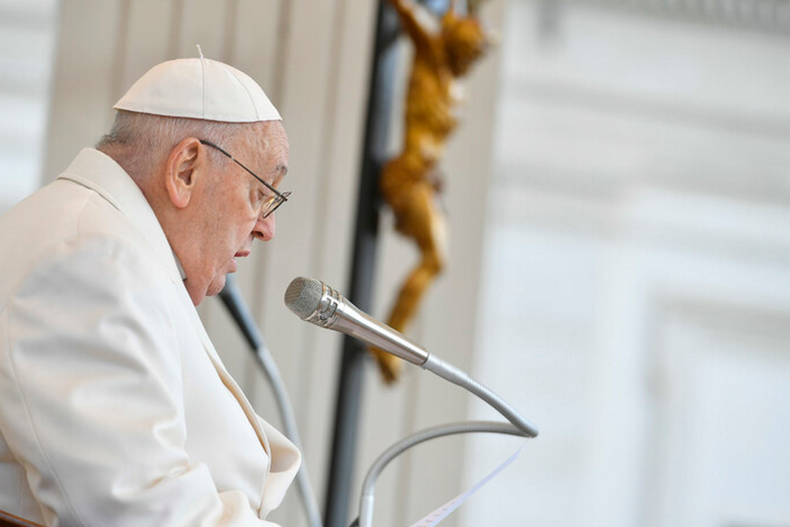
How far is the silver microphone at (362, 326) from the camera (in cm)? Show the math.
Opposite edges: (283, 296), (429, 355)
Actual size across the view: about 15.8 cm
Size in pixels = sqrt((429 - 283)^2 + (355 - 296)^2) = 157 px
Focal length: about 9710 px
Distance from the camera = focal length * actual size / size in pixels = 9710 * 15.8 / 157 = 977.2 cm
